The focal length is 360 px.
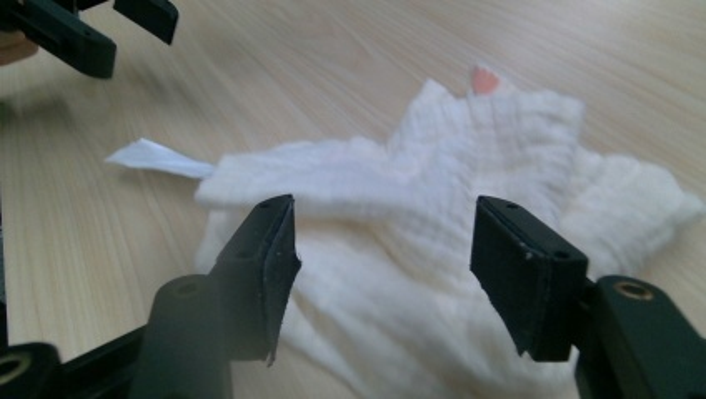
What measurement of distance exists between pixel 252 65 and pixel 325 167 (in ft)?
0.45

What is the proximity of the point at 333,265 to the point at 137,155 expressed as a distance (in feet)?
0.48

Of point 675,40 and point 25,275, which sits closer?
point 25,275

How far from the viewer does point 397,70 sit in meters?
0.25

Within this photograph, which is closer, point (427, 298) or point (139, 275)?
point (427, 298)

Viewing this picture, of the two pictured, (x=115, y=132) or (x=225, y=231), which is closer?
(x=225, y=231)

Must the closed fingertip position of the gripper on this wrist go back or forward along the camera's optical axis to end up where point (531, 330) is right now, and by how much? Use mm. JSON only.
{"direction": "back", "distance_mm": 39}

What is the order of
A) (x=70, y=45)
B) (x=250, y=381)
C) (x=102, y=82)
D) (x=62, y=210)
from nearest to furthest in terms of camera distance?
(x=250, y=381), (x=70, y=45), (x=62, y=210), (x=102, y=82)

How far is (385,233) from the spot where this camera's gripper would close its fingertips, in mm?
58

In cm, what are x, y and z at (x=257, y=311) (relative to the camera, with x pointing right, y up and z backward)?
(-1.8, -2.2, -6.9)

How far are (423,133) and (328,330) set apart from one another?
112 millimetres

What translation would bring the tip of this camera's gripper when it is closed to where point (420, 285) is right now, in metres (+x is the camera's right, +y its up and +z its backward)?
(0.021, -0.031, -0.045)

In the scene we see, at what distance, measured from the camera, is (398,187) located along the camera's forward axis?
0.18 metres

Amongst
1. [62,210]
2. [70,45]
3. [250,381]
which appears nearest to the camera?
[250,381]

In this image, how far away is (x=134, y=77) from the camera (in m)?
0.29

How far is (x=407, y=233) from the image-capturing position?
0.543 feet

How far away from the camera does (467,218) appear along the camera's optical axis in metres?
0.17

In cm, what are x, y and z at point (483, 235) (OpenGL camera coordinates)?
(3.4, -0.9, -9.4)

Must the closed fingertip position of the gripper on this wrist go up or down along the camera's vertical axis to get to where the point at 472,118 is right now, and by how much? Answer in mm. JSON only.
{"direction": "up", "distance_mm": 50}

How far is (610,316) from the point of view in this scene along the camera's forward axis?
6.0cm

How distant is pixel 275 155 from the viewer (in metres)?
0.21

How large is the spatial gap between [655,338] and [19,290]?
0.851 ft

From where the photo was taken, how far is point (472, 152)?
0.607 ft

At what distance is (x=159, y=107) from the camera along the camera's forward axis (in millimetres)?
265

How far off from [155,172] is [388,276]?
0.531 ft

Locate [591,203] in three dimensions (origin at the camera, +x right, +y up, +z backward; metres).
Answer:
(0.115, -0.002, -0.172)

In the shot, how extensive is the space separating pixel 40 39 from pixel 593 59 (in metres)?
0.32
